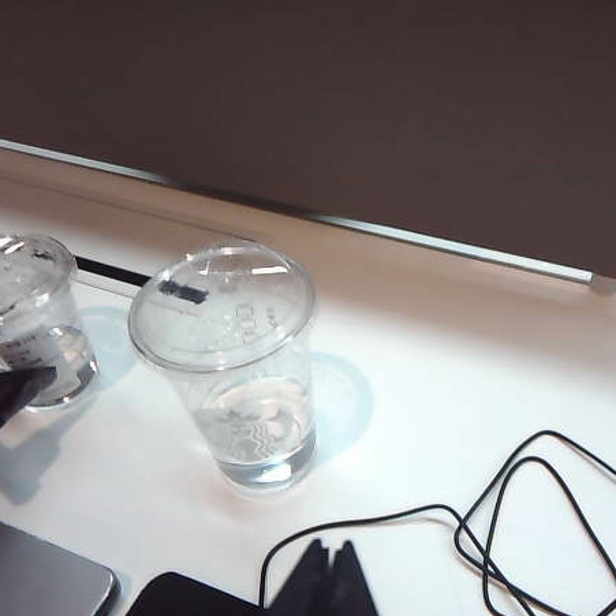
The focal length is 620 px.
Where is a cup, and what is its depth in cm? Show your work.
Pixel: (219, 321)
Edge pixels: (186, 406), (311, 318)
Apparent size = √((311 - 186)² + (406 - 318)²) = 153 px
True size ≈ 8.3 cm
Distance from the camera = focal length × true size / apparent size = 620 × 8.3 / 153 = 33.6 cm
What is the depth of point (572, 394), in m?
0.458
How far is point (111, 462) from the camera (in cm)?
42.9
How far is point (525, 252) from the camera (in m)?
0.523
